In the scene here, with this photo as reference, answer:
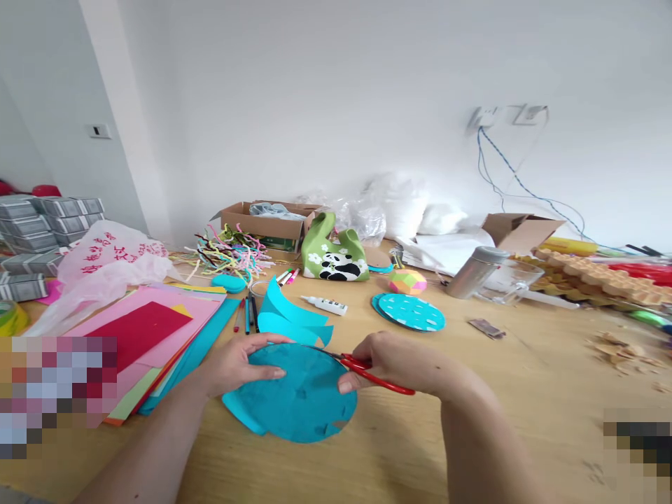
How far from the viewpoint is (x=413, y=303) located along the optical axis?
658 mm

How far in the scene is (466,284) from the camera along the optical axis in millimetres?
757

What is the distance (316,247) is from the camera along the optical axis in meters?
0.750

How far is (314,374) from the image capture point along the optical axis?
282 mm

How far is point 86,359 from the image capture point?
0.273 meters

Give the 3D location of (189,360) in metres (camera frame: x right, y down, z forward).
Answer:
(-0.256, 0.258, 0.336)

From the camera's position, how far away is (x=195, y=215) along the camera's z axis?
4.393ft

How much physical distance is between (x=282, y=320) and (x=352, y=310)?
0.902 ft

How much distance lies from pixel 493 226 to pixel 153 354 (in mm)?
1342

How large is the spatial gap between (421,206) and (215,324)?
1.020m

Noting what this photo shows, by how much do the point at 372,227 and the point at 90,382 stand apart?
39.07 inches

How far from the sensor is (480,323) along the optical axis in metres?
0.650

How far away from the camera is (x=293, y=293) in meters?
0.611

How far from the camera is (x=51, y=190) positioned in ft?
3.190

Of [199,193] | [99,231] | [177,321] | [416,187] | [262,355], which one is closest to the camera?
[262,355]

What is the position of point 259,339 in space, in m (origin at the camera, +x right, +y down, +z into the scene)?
(-0.104, 0.158, 0.281)

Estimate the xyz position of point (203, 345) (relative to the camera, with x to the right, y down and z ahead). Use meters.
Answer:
(-0.250, 0.239, 0.370)

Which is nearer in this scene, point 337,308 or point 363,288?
point 337,308

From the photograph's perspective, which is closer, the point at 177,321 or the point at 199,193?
the point at 177,321

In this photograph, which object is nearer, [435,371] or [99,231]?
[435,371]

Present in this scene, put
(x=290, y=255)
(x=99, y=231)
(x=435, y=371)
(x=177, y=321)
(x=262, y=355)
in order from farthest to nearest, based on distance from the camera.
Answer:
(x=290, y=255) > (x=99, y=231) > (x=177, y=321) > (x=262, y=355) > (x=435, y=371)

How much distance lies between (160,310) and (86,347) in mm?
154

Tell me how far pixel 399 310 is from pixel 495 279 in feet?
1.167
